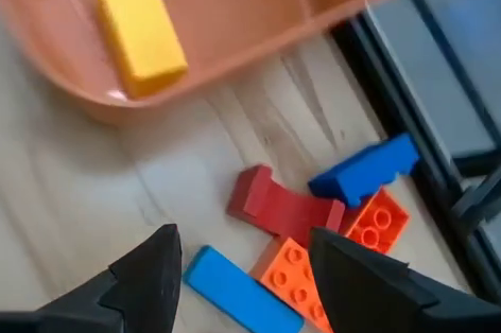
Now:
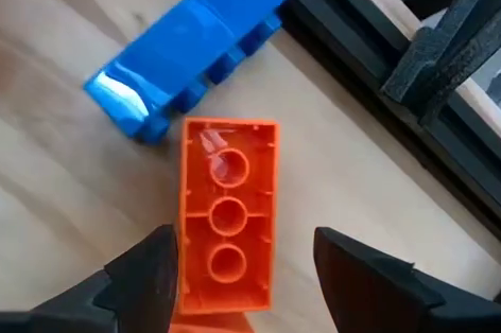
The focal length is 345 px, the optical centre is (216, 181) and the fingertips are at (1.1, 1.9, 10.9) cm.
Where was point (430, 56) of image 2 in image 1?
[474, 201]
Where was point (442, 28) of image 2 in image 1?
[481, 188]
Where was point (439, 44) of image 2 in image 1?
[479, 196]
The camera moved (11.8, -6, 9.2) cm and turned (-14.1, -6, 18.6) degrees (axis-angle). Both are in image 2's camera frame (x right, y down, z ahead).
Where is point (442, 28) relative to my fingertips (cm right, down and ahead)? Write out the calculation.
Match in image 1: (481, 188)
Lens distortion: too large to triangulate
Depth by eye ≈ 11.2 cm
Right of the camera = (x − centre x) × depth ÷ focal length = (442 − 216) × 11.2 ÷ 345 = 7.3 cm
Down from the camera = (y − centre y) × depth ÷ focal length = (28 − 181) × 11.2 ÷ 345 = -5.0 cm
From the fingertips = (right, down, depth) − fingertips = (7.3, -5.0, 11.2) − (1.1, 1.9, 10.9) = (6.2, -6.9, 0.3) cm
Between the fingers? no
